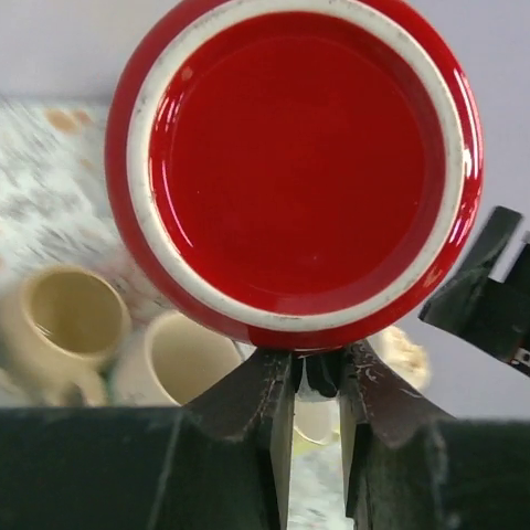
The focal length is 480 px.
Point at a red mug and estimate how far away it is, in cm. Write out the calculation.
Location: (295, 142)
Edge pixels: (107, 175), (481, 175)
Span in pixels = 481 - 107 = 374 px
Real span: about 8.1 cm
Distance = focal length * real span / span in pixels = 480 * 8.1 / 374 = 10.4 cm
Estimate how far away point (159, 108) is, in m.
0.099
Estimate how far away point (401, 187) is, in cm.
10.7
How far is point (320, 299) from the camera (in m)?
0.108
